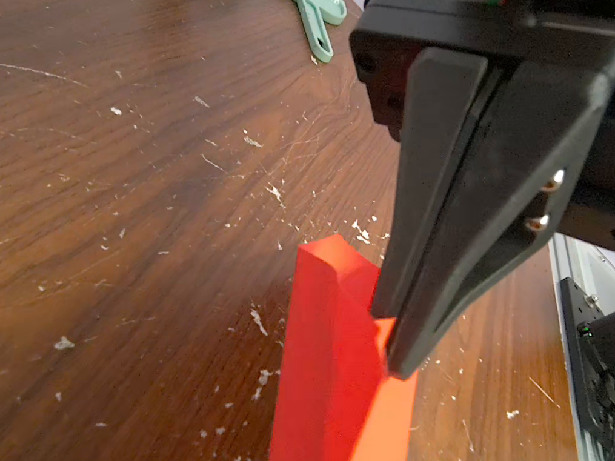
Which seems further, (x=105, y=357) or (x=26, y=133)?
(x=26, y=133)

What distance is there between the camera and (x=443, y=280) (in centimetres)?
10.4

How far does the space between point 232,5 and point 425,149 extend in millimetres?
286

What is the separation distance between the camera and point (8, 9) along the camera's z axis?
0.673 feet

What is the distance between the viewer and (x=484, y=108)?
112 millimetres

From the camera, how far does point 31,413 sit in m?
0.12

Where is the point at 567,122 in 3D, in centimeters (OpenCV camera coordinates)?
(6.1, -2.3, 10.1)

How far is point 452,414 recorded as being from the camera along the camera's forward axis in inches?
9.08

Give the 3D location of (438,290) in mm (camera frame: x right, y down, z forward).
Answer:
(34, 15, 104)

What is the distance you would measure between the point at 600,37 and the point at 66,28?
0.753 ft

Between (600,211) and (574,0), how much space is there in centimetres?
6.0

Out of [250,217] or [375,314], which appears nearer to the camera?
[375,314]

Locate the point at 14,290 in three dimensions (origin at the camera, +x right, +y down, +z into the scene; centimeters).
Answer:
(-9.9, 2.0, 13.6)

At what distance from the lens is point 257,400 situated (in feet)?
0.54

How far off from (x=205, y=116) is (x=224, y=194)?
0.06 meters

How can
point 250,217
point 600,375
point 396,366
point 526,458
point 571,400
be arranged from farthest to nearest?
point 600,375, point 571,400, point 526,458, point 250,217, point 396,366

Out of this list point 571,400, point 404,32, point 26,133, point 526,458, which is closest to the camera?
point 404,32

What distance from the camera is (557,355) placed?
0.36 metres

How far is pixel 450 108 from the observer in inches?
4.46

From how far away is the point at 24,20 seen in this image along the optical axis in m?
0.21

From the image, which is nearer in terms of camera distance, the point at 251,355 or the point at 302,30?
the point at 251,355

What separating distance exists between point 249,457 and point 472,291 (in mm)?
100
